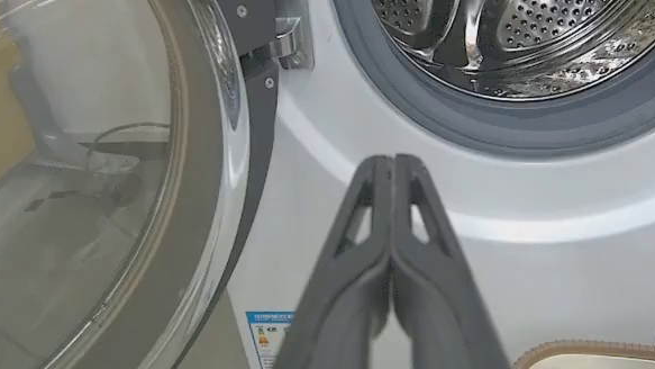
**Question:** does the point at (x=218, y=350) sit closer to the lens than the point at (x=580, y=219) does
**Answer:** nope

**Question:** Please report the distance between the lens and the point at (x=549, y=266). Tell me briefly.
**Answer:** Relative to the camera, the point at (x=549, y=266) sits at a depth of 501 mm.

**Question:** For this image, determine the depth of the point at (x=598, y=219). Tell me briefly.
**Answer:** From where the picture was taken, the point at (x=598, y=219) is about 478 mm away.

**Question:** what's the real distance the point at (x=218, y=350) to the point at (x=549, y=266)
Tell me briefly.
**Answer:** The estimated distance from the point at (x=549, y=266) to the point at (x=218, y=350) is 446 mm.

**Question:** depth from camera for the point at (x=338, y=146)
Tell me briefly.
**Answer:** Looking through the camera, the point at (x=338, y=146) is about 482 mm away.

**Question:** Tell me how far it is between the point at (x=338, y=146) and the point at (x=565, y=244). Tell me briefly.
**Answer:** The point at (x=565, y=244) lies at a distance from the point at (x=338, y=146) of about 225 mm.

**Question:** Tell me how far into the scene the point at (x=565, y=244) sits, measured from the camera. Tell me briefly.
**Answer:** From the lens, the point at (x=565, y=244) is about 484 mm away.

